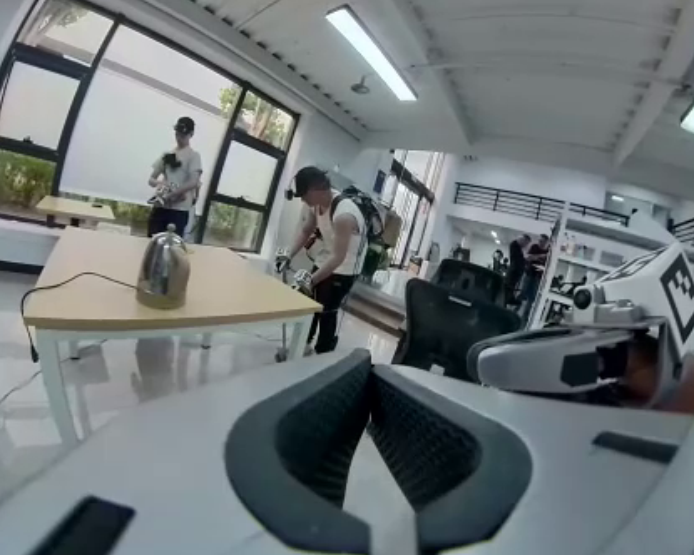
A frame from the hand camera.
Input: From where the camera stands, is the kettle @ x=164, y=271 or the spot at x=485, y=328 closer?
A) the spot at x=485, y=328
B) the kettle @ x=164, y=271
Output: B) the kettle @ x=164, y=271
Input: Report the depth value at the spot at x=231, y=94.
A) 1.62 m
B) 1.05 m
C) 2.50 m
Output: C) 2.50 m
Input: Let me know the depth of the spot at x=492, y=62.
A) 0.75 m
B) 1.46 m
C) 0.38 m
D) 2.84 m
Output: B) 1.46 m
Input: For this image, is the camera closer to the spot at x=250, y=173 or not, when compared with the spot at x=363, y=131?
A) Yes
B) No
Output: A) Yes
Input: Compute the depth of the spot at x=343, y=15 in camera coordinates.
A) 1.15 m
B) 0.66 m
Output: A) 1.15 m
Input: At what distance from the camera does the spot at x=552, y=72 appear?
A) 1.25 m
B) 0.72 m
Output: A) 1.25 m
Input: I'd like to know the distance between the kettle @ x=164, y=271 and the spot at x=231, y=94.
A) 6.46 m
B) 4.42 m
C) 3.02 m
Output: C) 3.02 m
